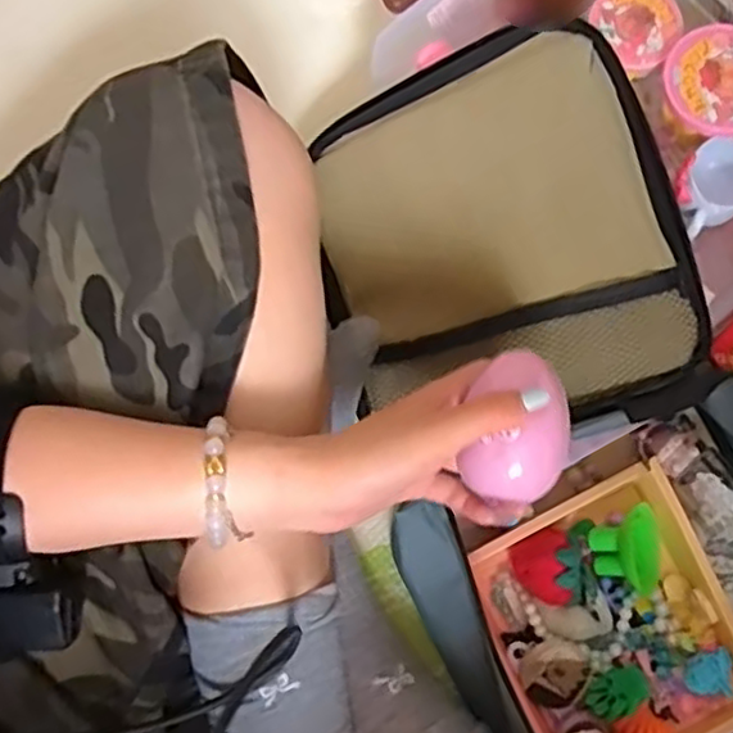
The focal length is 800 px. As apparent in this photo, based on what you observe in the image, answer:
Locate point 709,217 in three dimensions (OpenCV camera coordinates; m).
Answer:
(0.202, -0.088, 0.455)

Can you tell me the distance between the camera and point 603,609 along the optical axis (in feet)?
1.62

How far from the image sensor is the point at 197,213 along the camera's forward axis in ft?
1.24

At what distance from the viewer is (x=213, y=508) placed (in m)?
0.36

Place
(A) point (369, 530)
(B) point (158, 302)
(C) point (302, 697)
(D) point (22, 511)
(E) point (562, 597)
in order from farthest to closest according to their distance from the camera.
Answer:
1. (A) point (369, 530)
2. (E) point (562, 597)
3. (C) point (302, 697)
4. (B) point (158, 302)
5. (D) point (22, 511)

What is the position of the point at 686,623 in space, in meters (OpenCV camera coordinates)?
(0.201, 0.161, 0.487)

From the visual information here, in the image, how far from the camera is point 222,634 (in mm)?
428

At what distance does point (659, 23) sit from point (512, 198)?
0.442ft

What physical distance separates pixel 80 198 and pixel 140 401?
9.5 cm

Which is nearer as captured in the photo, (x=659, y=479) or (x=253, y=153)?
(x=253, y=153)

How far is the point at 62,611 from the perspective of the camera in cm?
37.2

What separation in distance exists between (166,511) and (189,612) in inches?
3.58

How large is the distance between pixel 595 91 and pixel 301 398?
0.24 m

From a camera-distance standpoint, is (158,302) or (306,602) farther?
(306,602)

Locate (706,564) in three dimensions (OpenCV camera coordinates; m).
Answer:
(0.218, 0.127, 0.496)

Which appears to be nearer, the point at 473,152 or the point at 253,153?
the point at 253,153

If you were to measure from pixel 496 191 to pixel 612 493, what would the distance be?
0.21m

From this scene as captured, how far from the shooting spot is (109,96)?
0.40 metres

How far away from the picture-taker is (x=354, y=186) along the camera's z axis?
540mm

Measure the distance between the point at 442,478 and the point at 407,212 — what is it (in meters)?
0.18

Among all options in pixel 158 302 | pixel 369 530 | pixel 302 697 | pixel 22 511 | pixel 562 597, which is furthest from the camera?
pixel 369 530

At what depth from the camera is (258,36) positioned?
63.5cm

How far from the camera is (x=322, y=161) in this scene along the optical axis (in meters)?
0.55
